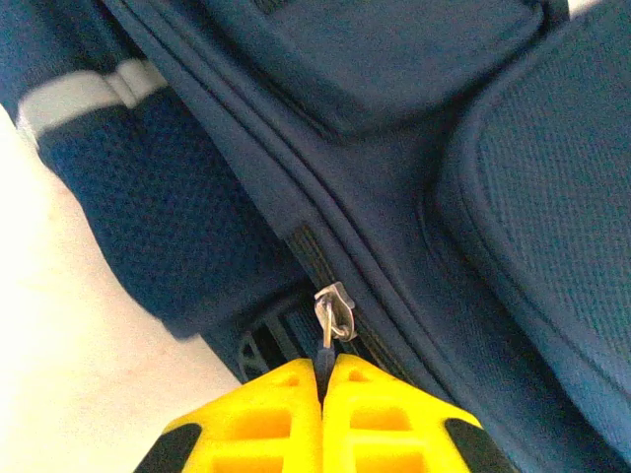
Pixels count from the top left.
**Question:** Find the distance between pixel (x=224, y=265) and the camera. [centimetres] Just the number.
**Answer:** 12.7

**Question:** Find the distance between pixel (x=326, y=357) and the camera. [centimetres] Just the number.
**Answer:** 8.5

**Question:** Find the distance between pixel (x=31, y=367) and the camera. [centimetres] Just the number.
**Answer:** 13.7

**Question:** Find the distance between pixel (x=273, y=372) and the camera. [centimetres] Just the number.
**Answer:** 8.3

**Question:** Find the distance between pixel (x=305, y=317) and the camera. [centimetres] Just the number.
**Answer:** 12.7

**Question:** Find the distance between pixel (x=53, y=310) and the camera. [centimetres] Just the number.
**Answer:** 14.1

